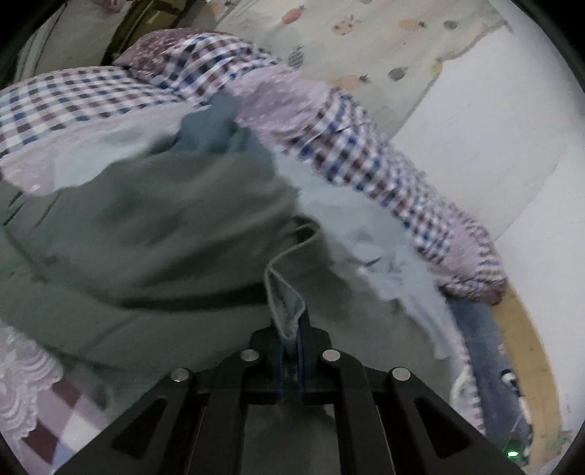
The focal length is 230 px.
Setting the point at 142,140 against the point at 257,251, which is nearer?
the point at 257,251

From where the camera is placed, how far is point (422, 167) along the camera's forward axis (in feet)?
3.044

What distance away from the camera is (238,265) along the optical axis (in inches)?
4.87

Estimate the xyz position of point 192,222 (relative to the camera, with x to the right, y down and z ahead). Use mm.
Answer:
(-49, -16, 107)

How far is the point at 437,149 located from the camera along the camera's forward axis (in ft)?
2.831

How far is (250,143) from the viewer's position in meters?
0.141

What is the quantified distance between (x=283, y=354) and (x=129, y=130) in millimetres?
232

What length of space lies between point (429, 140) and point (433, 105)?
19.8 centimetres

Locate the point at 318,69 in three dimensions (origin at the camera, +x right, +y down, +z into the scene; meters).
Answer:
(0.136, -0.841, 0.765)

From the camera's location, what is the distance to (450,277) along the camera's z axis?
2.420ft

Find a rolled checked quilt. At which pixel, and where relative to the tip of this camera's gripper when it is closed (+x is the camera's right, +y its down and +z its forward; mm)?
(366, 157), offset (211, -294, 413)

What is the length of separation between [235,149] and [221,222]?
0.166 ft

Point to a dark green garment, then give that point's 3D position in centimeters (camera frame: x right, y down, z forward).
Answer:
(165, 219), at (-6.3, -1.7, 10.1)

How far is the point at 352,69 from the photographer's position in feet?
2.441

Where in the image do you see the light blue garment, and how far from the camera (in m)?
(347,219), 0.401 m

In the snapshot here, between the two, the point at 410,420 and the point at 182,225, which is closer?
the point at 410,420

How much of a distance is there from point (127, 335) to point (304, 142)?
1.783ft

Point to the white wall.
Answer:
(494, 128)

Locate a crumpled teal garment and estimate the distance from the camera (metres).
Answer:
(216, 124), 0.125 metres

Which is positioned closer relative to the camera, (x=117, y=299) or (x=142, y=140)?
(x=117, y=299)

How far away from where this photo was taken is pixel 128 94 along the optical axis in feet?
0.900

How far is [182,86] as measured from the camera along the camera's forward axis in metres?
0.402
